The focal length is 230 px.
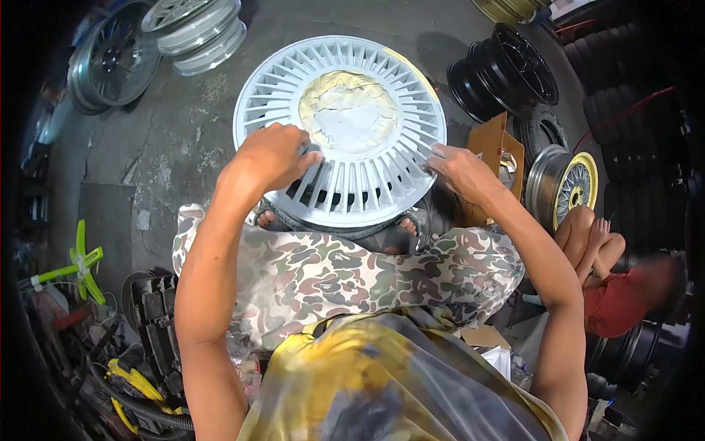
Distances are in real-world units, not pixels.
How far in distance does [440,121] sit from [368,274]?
36.8 centimetres

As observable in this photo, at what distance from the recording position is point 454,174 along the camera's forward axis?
32.0cm

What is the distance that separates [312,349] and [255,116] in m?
0.447

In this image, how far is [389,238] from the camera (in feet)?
2.467

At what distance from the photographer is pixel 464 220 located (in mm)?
797

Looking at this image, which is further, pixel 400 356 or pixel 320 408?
pixel 400 356

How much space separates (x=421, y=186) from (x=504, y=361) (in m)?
0.864

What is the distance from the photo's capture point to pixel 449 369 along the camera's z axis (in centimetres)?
23.6

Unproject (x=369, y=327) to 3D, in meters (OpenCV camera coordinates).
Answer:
(0.018, 0.172, 0.373)

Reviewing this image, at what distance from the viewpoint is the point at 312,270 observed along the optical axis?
410mm

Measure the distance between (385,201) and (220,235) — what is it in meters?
0.311

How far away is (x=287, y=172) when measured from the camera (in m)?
0.225

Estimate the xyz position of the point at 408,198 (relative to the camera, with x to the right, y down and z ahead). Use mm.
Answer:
(97, -60, 429)

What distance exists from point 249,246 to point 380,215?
233 mm

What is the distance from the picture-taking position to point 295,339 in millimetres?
346

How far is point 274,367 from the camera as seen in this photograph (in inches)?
11.91

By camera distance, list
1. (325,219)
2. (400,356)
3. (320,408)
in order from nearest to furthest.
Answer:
(320,408)
(400,356)
(325,219)

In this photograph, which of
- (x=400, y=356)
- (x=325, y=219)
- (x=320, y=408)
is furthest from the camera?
(x=325, y=219)

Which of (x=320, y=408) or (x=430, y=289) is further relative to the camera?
(x=430, y=289)

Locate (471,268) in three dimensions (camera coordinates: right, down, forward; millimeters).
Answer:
(233, 81, 419)

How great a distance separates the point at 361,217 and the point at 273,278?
187mm

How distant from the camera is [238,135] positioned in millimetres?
346
